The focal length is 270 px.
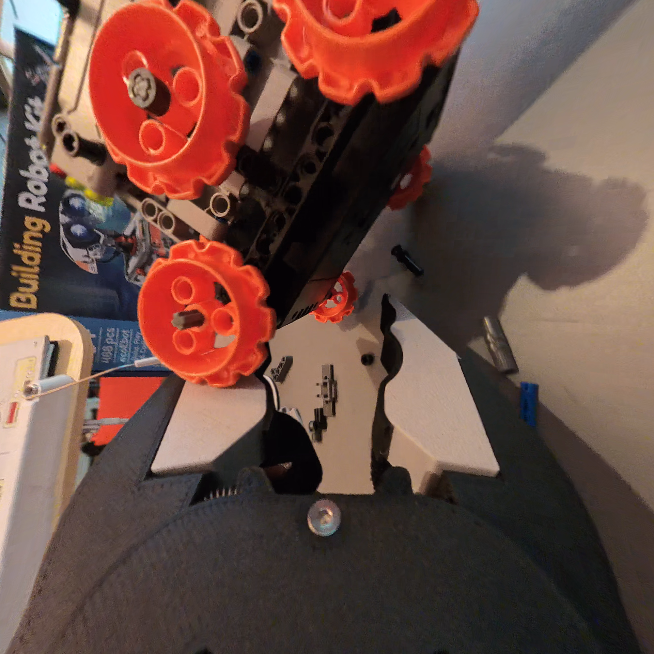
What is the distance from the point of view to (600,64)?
101mm

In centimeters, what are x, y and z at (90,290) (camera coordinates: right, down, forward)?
(-25.5, -3.9, 29.5)

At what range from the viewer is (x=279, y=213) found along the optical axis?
8.0 cm

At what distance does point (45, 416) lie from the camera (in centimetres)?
20.0

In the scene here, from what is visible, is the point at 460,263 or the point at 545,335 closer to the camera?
the point at 545,335

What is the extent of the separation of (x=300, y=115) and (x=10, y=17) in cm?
760.3

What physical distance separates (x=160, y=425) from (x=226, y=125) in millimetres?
74

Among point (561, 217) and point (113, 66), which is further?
point (561, 217)

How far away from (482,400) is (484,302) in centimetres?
6.5

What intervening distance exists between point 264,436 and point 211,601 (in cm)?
3.3

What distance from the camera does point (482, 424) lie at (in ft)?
0.230

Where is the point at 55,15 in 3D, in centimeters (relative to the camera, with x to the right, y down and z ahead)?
(-410.1, -470.3, 414.8)

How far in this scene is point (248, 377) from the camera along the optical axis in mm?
84

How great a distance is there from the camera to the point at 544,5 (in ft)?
0.386

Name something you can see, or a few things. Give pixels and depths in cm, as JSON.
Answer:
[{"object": "model", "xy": [318, 212], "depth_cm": 8.5}, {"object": "grey connector", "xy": [499, 348], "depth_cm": 11.5}, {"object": "white table", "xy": [584, 106], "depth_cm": 10.4}, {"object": "black pin", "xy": [407, 260], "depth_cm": 15.4}]

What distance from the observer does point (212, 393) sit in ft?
0.260

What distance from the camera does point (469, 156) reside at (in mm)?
138

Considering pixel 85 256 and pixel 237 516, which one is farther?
pixel 85 256
